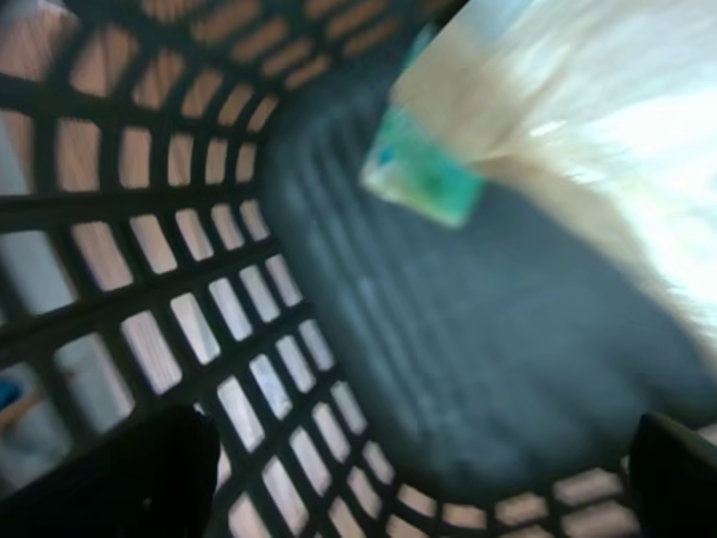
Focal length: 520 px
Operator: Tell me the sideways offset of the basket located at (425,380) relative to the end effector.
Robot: Right: 0.004 m.
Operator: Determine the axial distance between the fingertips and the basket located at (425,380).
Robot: Approx. 0.140 m.
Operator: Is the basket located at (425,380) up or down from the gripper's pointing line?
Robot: Down.
